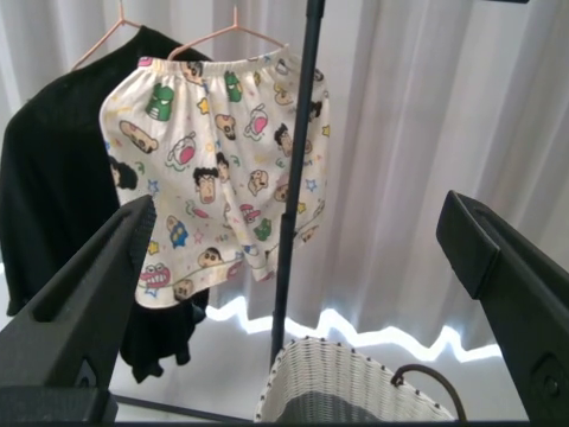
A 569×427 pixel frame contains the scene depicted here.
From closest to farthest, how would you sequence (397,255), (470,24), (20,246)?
(20,246), (470,24), (397,255)

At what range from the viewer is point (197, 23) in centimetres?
97.0

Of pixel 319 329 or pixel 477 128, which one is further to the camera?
pixel 319 329

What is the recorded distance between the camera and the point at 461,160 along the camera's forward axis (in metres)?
1.034

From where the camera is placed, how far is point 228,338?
134.1 cm

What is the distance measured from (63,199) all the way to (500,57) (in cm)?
95.3

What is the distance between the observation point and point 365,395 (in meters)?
0.835

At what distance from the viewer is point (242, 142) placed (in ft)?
1.996

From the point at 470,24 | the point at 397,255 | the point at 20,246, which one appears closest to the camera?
the point at 20,246

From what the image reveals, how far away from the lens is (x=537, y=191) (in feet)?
3.452

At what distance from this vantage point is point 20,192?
0.537 metres

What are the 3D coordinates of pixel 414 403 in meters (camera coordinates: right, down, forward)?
(0.247, 0.363, 0.734)

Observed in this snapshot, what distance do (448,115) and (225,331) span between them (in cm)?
99.1

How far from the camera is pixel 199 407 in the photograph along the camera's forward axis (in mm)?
1136

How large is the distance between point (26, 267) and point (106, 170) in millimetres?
198

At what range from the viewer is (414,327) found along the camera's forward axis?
136.7 centimetres

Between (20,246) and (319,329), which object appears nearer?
(20,246)

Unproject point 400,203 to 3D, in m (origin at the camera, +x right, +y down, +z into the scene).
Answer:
(0.335, -0.029, 1.127)

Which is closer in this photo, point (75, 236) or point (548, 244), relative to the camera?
point (75, 236)

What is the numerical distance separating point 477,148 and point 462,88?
0.165 metres

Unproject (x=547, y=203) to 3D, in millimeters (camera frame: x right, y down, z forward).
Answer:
(719, -27, 1068)

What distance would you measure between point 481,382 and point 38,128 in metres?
1.462

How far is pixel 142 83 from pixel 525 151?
96.4cm
